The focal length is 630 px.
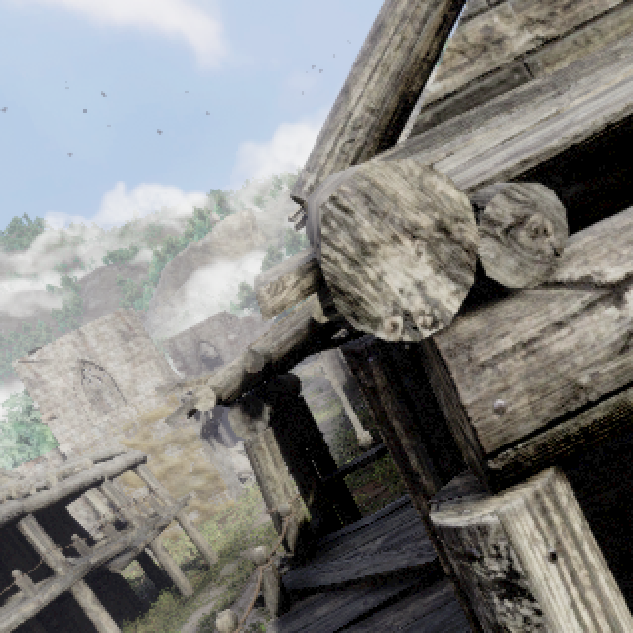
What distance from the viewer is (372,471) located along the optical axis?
22557 millimetres

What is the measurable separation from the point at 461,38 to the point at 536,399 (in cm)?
331

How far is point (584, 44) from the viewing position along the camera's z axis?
4.14m

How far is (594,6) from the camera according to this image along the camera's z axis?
414cm

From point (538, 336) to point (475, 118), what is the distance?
2.56 m

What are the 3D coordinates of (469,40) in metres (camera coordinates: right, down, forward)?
(0.99, -1.69, 4.22)

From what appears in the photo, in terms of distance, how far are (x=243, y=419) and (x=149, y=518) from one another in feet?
46.4

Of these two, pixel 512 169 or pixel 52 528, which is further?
pixel 52 528

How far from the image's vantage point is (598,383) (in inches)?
60.8

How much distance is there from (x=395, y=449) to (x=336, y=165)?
1777mm

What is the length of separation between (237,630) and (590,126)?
497 centimetres

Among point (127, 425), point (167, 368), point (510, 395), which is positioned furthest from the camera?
point (167, 368)

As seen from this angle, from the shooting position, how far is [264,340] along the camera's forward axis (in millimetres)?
8625

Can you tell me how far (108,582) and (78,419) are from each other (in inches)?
530

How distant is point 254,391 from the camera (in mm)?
9318

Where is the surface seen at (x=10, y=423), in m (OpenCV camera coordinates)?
(-17.40, 6.57, 39.34)

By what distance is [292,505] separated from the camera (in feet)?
27.9

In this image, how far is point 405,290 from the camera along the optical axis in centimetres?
165

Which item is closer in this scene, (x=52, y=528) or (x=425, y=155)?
(x=425, y=155)

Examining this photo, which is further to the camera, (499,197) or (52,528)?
(52,528)

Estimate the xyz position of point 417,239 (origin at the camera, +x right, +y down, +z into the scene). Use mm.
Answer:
(267, -188, 1649)

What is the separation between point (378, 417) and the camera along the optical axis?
3.64 meters

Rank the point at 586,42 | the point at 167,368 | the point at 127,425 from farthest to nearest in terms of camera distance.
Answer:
1. the point at 167,368
2. the point at 127,425
3. the point at 586,42
